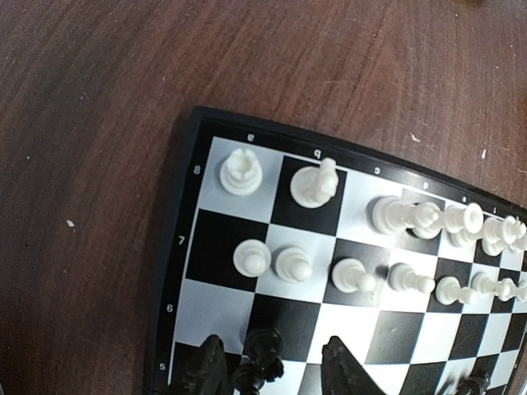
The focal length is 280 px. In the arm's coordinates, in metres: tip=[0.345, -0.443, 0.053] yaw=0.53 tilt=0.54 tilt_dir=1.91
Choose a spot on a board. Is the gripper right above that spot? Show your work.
Board: at (416, 343)
Spot straight below the gripper: (268, 331)
Offset right in the image ≈ 0.083 m
Offset up in the image ≈ -0.020 m
Image right, in the arm's axes = (cos(yaw), sin(yaw)) = (cos(0.53), sin(0.53)) = (0.863, 0.506)
Image up, in the arm's axes = (-sin(yaw), cos(yaw)) = (-0.506, 0.863)
Move = offset right × image right + offset up × image up = 0.083 × (0.863, 0.506) + (-0.020) × (-0.506, 0.863) = (0.082, 0.025) m
New position = tip + move = (0.345, -0.443) + (0.082, 0.025) = (0.427, -0.418) m
Length of the move = √(0.082² + 0.025²) = 0.086 m
Lined up (within 0.02 m)? 0.086 ≥ 0.02, so no
